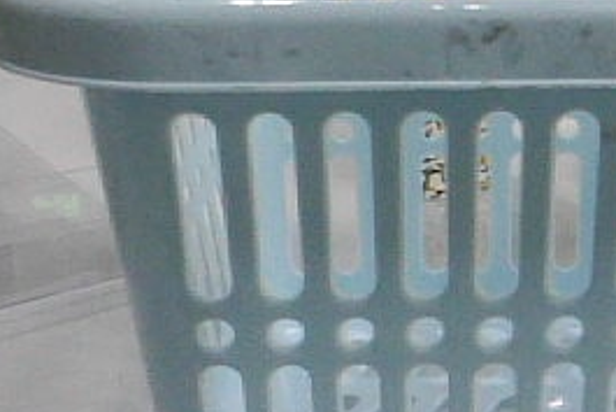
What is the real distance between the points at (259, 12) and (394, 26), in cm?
3.0
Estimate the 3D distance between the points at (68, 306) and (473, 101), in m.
0.316
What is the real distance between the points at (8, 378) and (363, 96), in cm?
26.5
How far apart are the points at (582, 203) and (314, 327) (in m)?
0.080
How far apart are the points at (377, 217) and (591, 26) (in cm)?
7.7
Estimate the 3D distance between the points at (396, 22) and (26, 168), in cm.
52.0
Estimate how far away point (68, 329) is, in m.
0.509
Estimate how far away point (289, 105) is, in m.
0.280
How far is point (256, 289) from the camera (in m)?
0.304
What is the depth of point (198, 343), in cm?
31.3
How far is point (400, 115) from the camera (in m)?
0.282
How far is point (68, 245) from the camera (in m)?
0.586
